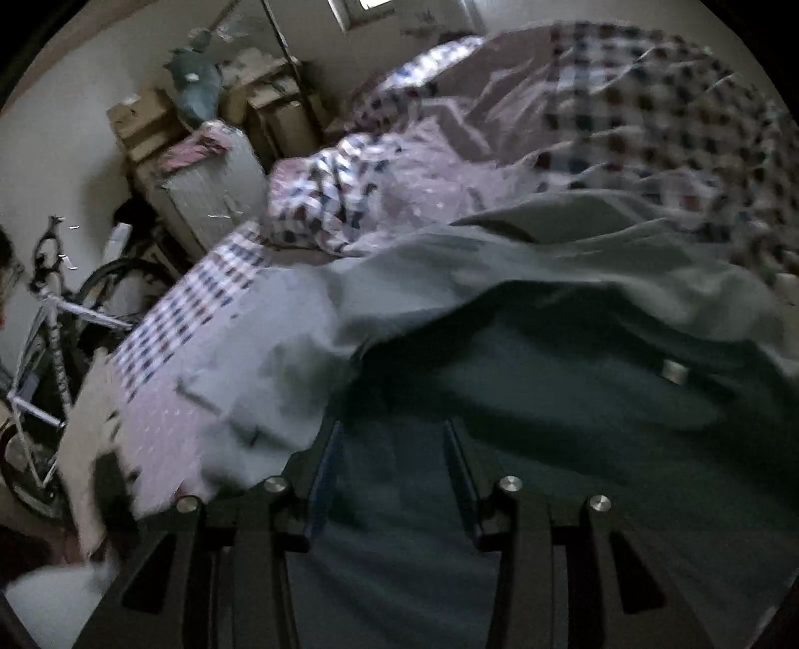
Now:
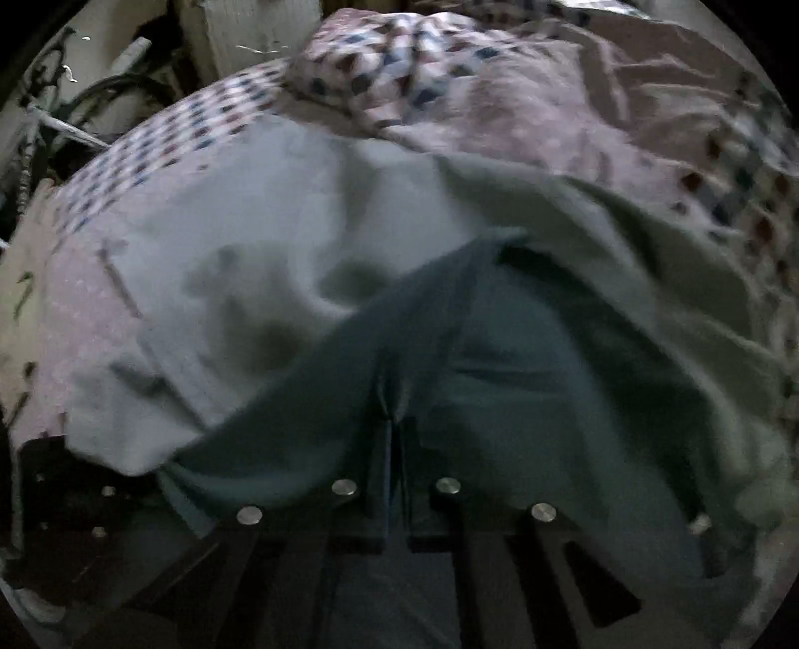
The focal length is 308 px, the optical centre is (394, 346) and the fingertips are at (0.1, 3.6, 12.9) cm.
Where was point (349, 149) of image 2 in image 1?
[325, 272]
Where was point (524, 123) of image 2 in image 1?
[417, 204]
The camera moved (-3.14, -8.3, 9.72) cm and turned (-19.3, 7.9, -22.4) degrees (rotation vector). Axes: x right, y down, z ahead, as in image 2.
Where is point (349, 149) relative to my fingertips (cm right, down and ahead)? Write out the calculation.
In image 1: (325, 272)
Lens distortion: too large to triangulate
Estimated depth: about 22.1 cm
Right of the camera: about -3.8 cm
Down from the camera: about -16.8 cm
Offset = (right, down, depth) - fingertips = (-3.8, -16.8, 22.1) - (0.1, 3.6, 12.9) = (-3.9, -20.4, 9.2) cm
Between the fingers? no
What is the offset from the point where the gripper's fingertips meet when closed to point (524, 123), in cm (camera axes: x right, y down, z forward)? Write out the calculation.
In image 1: (417, 204)
Lens distortion: too large to triangulate
Estimated depth: about 17.6 cm
Right of the camera: about 10.1 cm
Down from the camera: about -17.3 cm
Offset = (right, down, depth) - fingertips = (10.1, -17.3, 17.6) - (0.1, 3.6, 12.9) = (10.0, -20.9, 4.7) cm
Between the fingers? no
